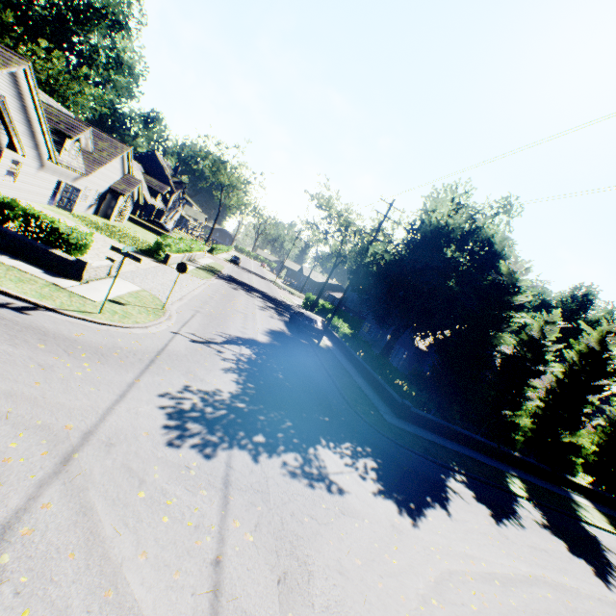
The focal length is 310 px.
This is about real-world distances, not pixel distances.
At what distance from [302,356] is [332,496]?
37.3ft

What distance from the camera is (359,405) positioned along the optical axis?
14586 mm

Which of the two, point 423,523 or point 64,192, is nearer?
point 423,523

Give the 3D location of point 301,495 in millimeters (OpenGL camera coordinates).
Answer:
(-139, -4167, -6855)

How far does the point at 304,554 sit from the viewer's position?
17.8 ft

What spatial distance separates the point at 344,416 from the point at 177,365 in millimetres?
6795

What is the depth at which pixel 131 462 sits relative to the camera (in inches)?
215

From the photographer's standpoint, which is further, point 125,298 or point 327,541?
point 125,298

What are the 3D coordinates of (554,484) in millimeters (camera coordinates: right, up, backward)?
(14954, -10698, -18656)

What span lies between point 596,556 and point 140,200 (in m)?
45.6

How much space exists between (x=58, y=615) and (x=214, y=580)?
1.79 m

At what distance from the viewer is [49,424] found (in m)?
5.38

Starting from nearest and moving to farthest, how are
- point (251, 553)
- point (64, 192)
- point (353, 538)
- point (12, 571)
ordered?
point (12, 571)
point (251, 553)
point (353, 538)
point (64, 192)

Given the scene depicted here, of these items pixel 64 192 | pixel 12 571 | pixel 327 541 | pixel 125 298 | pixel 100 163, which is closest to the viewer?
pixel 12 571

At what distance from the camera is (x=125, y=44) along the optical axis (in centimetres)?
6500

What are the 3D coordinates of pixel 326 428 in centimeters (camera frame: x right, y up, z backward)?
(65, -418, -1066)

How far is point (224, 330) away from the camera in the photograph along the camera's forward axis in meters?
15.7

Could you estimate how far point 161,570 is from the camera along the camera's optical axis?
4.10 m

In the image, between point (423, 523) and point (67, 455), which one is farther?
point (423, 523)

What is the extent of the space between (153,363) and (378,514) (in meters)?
7.34

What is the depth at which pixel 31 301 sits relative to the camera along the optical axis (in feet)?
29.3

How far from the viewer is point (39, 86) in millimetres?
49344

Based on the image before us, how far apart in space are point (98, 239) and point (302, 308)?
26.8m
